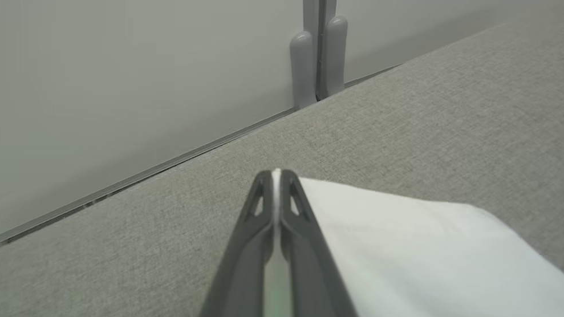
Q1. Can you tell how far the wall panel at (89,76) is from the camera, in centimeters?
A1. ~37.4 centimeters.

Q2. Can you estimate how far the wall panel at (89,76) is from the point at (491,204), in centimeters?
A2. ~45.7 centimeters.

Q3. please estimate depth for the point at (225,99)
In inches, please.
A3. ~19.1 inches.

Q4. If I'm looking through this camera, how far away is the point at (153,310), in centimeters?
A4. ~14.2 centimeters.

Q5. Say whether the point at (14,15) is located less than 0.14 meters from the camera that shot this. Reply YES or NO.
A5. NO.

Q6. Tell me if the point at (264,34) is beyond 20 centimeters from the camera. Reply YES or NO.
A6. YES.

